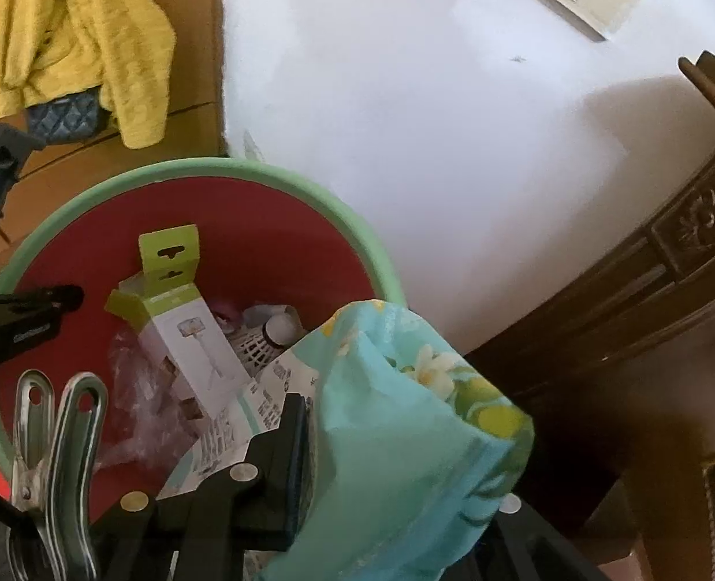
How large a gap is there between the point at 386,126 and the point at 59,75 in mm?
663

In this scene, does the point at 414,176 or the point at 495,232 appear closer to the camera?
the point at 495,232

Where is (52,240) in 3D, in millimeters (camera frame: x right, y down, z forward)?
(-200, -37, 171)

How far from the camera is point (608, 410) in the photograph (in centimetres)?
22.5

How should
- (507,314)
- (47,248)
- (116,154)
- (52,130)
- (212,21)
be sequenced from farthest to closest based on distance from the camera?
(116,154) → (212,21) → (52,130) → (507,314) → (47,248)

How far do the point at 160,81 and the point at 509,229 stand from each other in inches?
29.31

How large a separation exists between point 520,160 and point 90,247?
0.333 m

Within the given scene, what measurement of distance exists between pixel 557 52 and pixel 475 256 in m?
0.217

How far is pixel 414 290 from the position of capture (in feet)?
1.537

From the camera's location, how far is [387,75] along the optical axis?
34.3 centimetres

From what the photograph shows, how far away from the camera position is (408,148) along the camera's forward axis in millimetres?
371

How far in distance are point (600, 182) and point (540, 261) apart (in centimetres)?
9.4

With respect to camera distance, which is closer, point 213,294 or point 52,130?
point 213,294

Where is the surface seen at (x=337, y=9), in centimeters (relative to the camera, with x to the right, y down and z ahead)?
(-1.4, -35.4, 34.7)

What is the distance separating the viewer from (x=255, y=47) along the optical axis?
1.891ft

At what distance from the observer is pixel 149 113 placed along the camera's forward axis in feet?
2.057

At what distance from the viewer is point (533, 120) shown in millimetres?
230

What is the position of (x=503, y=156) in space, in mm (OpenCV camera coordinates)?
(126, -114, 272)

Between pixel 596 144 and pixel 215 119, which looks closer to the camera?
pixel 596 144

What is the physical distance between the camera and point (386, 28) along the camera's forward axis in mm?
305

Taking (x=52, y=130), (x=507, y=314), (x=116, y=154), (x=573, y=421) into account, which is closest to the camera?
(x=573, y=421)

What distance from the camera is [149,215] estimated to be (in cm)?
22.1

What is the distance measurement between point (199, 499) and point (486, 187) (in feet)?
1.042
